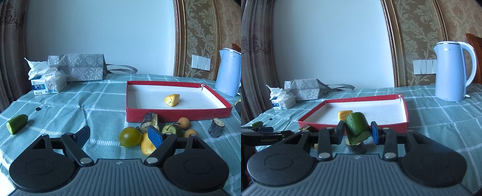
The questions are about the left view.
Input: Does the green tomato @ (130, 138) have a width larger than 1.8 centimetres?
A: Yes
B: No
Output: A
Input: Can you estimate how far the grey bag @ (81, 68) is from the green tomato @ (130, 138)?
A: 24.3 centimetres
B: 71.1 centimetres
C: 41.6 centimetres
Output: C
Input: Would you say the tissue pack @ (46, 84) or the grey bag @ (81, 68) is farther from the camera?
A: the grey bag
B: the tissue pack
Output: A
